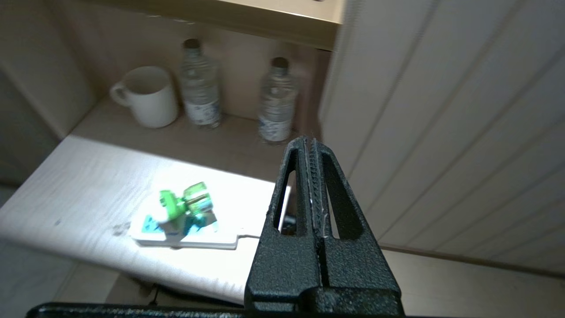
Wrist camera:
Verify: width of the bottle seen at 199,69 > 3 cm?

Yes.

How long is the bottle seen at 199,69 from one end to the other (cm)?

My estimate is 18.8 cm.

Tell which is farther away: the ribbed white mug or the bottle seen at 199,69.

The farther one is the ribbed white mug.

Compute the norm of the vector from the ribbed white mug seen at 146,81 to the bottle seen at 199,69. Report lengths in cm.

Looks like 17.1 cm.

